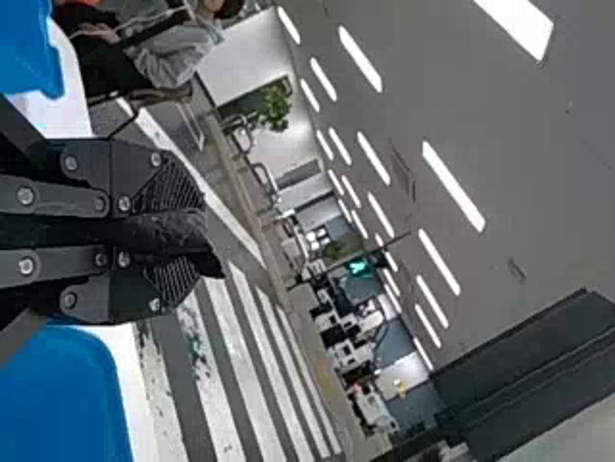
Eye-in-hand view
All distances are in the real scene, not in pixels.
the spot at (492, 129) ↔ the spot at (252, 314) distance: 10.1 ft
the spot at (479, 210) → the spot at (239, 31) length: 19.2 ft
farther from lens, the spot at (252, 314) or the spot at (314, 206): the spot at (314, 206)
d_depth(the spot at (239, 31), the spot at (577, 143)): 17.5 ft
more distant of the spot at (479, 210) / the spot at (583, 197): the spot at (479, 210)
camera-to-spot at (492, 129) distance: 11.1 ft
distance the spot at (577, 143) to the spot at (583, 197): 1.3 ft
